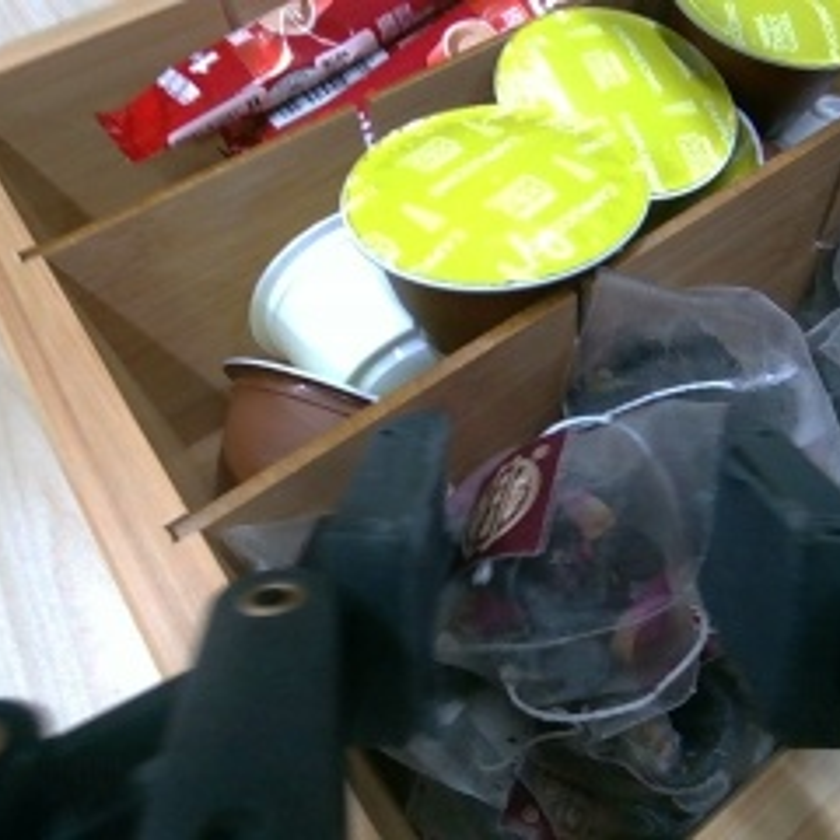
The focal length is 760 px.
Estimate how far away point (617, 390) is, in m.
0.13
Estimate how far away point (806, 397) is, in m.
0.12
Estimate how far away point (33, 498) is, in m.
0.20
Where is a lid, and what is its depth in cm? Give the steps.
Position in the image: (495, 194)
Edges: (341, 197), (645, 197)
Apparent span = 645 − 341 = 304 px
Actual span ≈ 5.2 cm
Distance = focal length × actual span ÷ apparent span = 760 × 5.2 ÷ 304 = 13.0 cm
